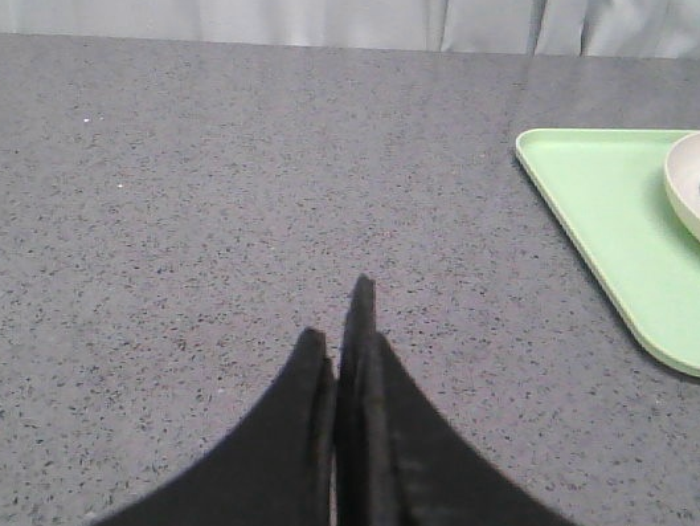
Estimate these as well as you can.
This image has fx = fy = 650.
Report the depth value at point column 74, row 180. Its depth is about 453 millimetres.
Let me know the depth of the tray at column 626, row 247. Roughly 442 millimetres.
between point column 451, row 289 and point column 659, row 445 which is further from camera Point column 451, row 289 lies farther out.
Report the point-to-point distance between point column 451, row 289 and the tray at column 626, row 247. Somewhere around 136 millimetres.
